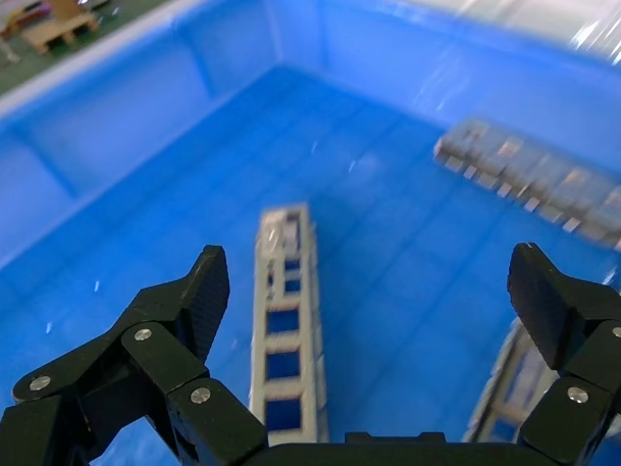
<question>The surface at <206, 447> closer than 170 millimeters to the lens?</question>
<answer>Yes.</answer>
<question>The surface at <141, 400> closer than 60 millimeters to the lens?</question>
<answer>No.</answer>
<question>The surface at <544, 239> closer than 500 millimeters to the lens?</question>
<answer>Yes.</answer>
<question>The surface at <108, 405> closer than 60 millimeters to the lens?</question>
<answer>No.</answer>
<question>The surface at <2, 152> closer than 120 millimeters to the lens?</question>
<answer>No.</answer>
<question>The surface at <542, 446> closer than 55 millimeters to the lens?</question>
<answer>No.</answer>
